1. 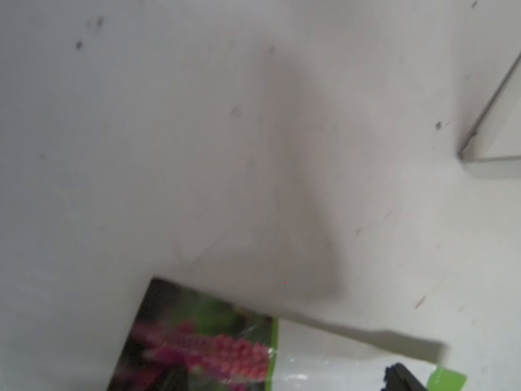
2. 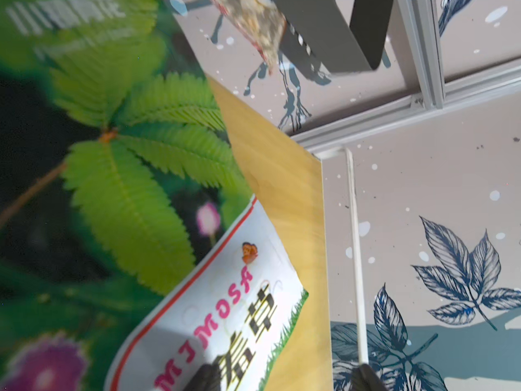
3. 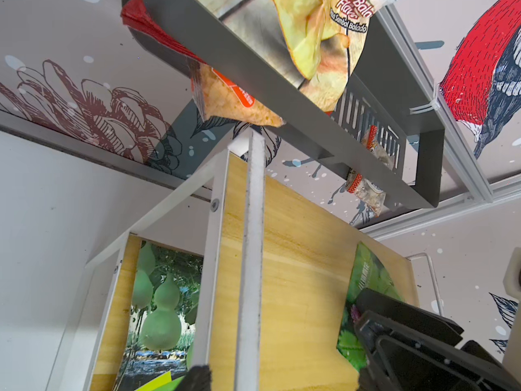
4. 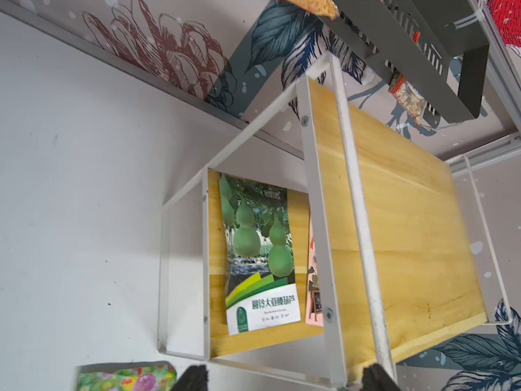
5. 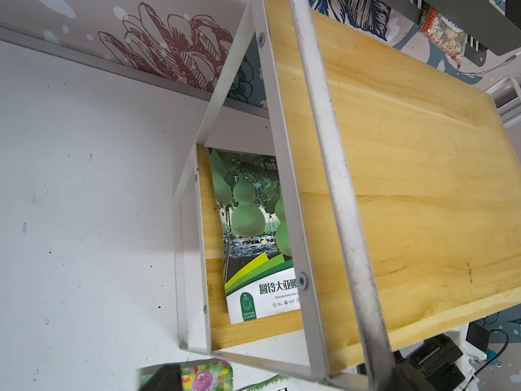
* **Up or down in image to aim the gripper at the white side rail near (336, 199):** up
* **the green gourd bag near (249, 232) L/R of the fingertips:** left
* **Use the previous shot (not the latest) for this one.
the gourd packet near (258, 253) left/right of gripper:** left
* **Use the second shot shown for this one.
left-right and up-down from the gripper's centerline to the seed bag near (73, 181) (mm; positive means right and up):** [-54, 63]
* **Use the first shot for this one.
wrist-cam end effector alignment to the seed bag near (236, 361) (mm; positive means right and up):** [-17, 2]
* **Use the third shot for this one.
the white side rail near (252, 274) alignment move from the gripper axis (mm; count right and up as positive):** [-15, 8]
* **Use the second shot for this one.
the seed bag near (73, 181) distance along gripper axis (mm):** 5
